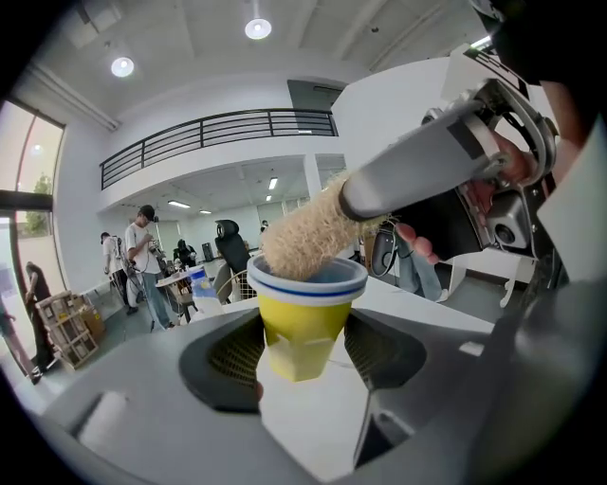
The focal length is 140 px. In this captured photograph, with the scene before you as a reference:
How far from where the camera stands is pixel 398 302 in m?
0.341

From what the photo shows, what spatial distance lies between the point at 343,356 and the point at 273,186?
16.694 ft

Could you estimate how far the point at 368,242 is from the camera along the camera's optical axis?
6.928ft

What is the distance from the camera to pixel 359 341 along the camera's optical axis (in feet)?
0.218

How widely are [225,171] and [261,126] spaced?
1.377 meters

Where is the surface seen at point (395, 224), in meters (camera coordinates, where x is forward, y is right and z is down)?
(0.093, 0.068, -0.012)

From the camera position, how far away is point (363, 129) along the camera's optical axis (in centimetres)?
216.1

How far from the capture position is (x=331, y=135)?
9.770 ft

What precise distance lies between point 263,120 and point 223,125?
90.0 centimetres

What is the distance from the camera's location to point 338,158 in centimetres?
337.1

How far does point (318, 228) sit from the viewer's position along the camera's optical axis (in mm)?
81

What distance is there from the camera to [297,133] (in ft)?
9.526

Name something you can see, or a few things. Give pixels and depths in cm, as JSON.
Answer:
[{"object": "yellow cup", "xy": [305, 323], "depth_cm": 6.4}, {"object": "brush handle", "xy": [417, 166], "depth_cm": 4.8}]

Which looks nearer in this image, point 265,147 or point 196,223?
point 265,147

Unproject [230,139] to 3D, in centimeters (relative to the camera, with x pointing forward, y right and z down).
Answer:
(251.2, -152.6, -216.2)

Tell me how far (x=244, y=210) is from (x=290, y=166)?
9.690ft

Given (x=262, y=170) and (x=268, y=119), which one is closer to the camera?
(x=268, y=119)

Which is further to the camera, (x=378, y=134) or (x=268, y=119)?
(x=268, y=119)
